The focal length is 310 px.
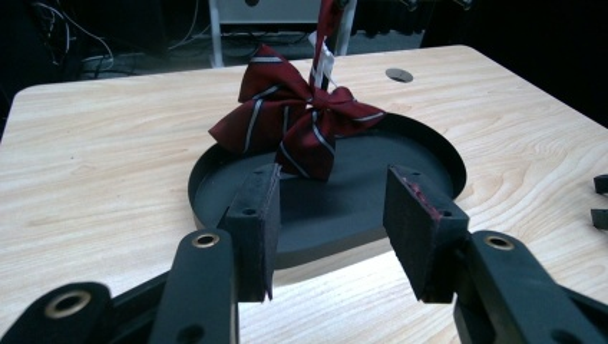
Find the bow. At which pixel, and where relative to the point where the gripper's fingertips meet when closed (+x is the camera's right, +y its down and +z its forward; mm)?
[301,119], offset (-12, -53, 158)

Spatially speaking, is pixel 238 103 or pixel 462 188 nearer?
pixel 462 188

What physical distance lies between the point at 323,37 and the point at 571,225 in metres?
0.34

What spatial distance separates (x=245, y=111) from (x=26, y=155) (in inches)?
10.03

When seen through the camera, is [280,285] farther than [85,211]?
No

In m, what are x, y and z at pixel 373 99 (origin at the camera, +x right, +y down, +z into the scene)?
(0.106, -0.111, 0.476)

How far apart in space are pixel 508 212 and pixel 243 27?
2024 millimetres

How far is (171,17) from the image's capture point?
1786 mm

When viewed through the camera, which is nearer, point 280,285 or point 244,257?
point 244,257

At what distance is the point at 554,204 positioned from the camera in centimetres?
36.1

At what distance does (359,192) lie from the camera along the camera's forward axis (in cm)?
33.7

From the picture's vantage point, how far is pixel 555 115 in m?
0.51

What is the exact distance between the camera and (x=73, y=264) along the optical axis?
9.80 inches

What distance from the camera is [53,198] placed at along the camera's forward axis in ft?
0.95

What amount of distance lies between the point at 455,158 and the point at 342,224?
0.537ft

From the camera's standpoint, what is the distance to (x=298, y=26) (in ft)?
6.90

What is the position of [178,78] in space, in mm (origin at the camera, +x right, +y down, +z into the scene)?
(-185, -139, 456)

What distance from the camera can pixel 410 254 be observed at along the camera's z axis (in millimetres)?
86
